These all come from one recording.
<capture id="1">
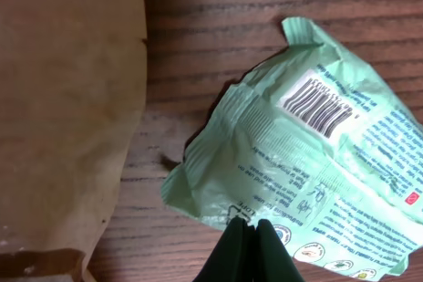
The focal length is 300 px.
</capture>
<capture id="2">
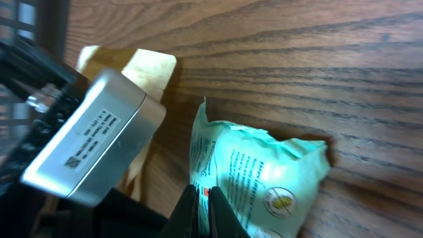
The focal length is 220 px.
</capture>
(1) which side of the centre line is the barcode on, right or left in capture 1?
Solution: Right
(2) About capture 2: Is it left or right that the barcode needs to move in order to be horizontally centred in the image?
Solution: Right
